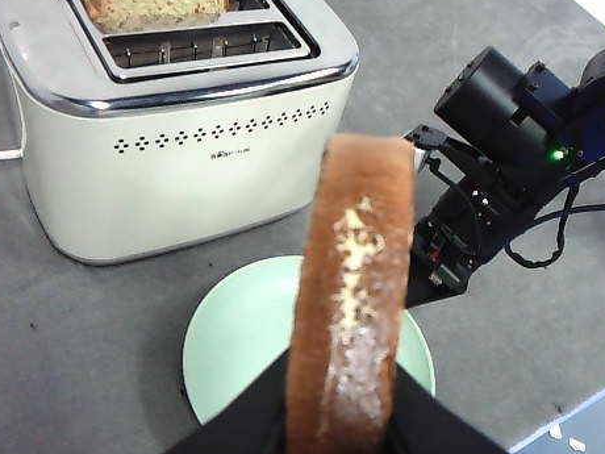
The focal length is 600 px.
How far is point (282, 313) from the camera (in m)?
0.514
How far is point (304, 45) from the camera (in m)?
0.455
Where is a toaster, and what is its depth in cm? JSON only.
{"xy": [170, 138], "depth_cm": 40.6}
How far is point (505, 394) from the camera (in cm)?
51.7
